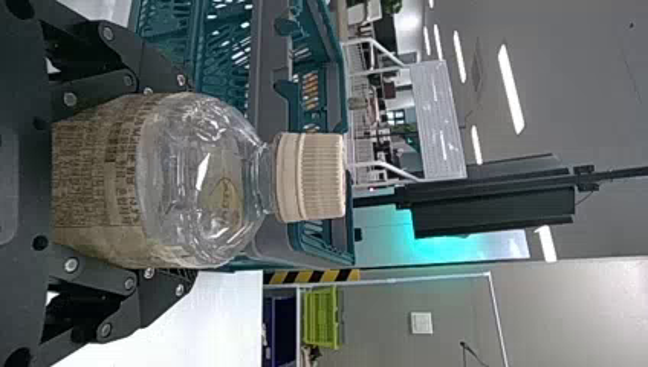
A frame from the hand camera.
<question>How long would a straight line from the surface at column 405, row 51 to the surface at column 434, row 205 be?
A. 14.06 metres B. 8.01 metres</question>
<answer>B</answer>
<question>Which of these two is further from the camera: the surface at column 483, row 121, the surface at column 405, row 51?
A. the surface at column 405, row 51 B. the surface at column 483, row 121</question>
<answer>A</answer>
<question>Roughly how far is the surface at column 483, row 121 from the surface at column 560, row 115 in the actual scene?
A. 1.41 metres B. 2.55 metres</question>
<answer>B</answer>
